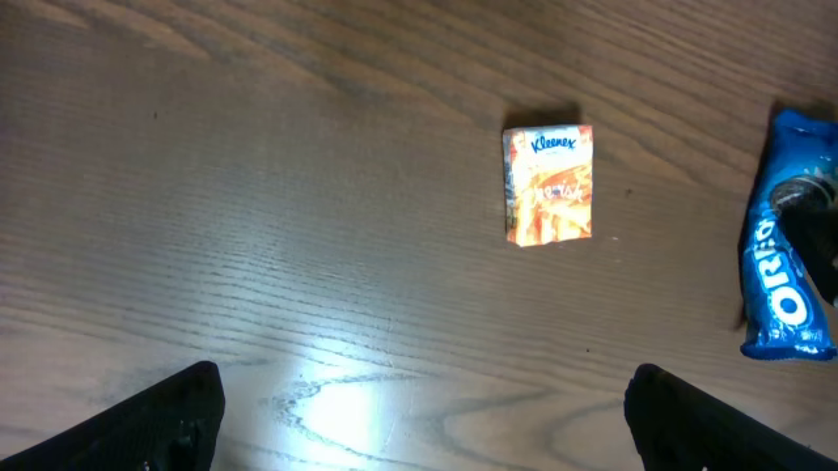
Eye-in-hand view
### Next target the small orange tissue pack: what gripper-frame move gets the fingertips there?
7.8 cm to the right / 0.4 cm up / 18.7 cm forward

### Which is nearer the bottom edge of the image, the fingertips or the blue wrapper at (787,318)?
the fingertips

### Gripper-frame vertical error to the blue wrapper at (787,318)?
13.1 cm down

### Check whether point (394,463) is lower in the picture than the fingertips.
yes

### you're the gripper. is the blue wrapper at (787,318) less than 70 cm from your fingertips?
yes

